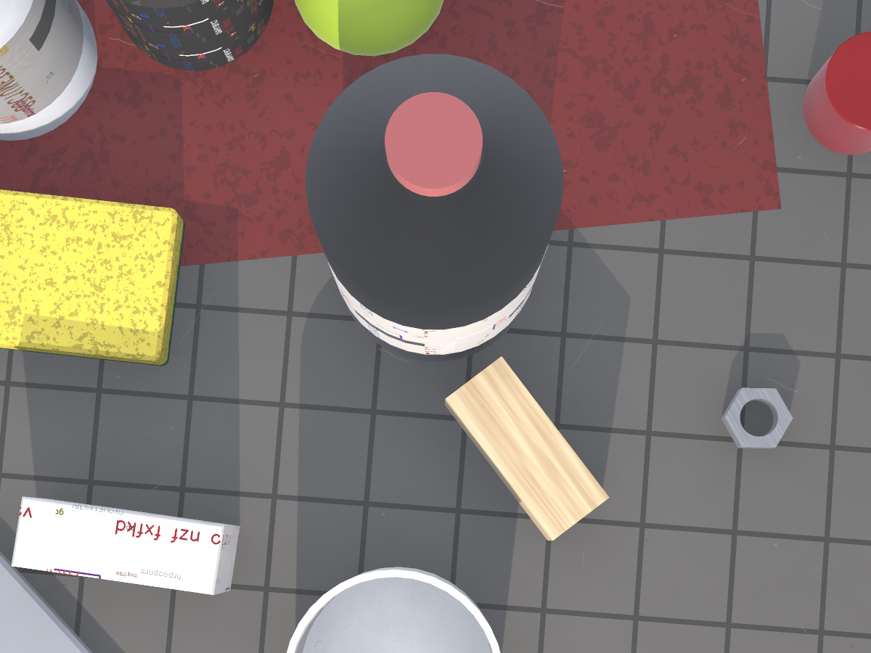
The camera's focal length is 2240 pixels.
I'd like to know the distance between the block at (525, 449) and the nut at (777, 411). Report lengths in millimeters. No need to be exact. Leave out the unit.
117

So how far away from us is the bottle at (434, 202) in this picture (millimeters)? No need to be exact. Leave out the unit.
708

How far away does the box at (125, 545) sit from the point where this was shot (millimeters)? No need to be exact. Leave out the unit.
912

